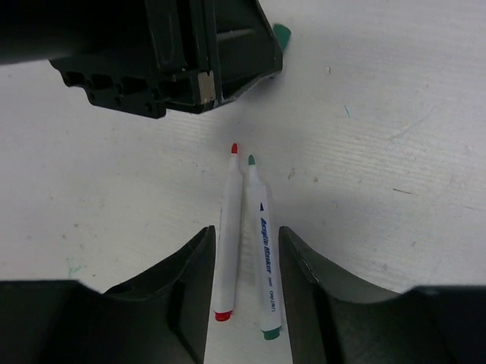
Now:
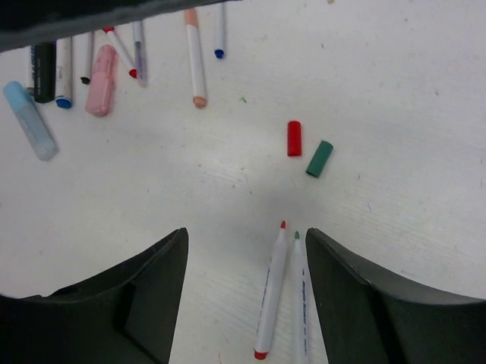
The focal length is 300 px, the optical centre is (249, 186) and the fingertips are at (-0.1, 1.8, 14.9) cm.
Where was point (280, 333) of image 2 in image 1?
[243, 286]
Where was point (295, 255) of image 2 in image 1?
[250, 184]
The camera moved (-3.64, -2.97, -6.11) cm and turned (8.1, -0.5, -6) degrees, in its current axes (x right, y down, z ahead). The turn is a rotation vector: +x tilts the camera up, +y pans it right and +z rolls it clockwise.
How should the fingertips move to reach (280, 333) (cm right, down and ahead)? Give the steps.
In image 1: (243, 286)
Lens distortion: small
Without the rotation = (243, 286) rotated by (-8.1, 0.5, 6) degrees = (232, 335)
Shift in x = 232 - 280 = -48 px
Pixels from centre = 232 - 249 = -17 px
Depth = (focal length × move right - pixels from centre × move ahead) / shift = (300 × (-3.64) - (-17) × (-6.11)) / (-48) = (-1092 - 103.87) / (-48) = -1195.87 / (-48) = 24.9 cm
Right of the camera ≈ 2.6 cm
Down from the camera ≈ 12.3 cm
Offset = (right, down, depth) - fingertips = (2.6, 12.3, 24.9) - (-0.1, 1.8, 14.9) = (2.7, 10.5, 10.0) cm
Between the fingers? no
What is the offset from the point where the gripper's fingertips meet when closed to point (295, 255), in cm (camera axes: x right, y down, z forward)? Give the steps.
In image 1: (250, 184)
Lens distortion: small
Without the rotation = (250, 184) rotated by (-8.1, 0.5, 6) degrees = (251, 227)
Shift in x = 251 - 295 = -44 px
Pixels from centre = 251 - 249 = 2 px
Depth = (focal length × move right - pixels from centre × move ahead) / shift = (300 × (-3.64) - 2 × (-6.11)) / (-44) = (-1092 - (-12.22)) / (-44) = -1079.78 / (-44) = 24.5 cm
Right of the camera = (x - centre x) × depth / focal length = (295 - 249) × 24.5 / 300 = 3.8 cm
Down from the camera = (y - centre y) × depth / focal length = (255 - 186) × 24.5 / 300 = 5.6 cm
Offset = (right, down, depth) - fingertips = (3.8, 5.6, 24.5) - (-0.1, 1.8, 14.9) = (3.9, 3.8, 9.6) cm
Between the fingers? no
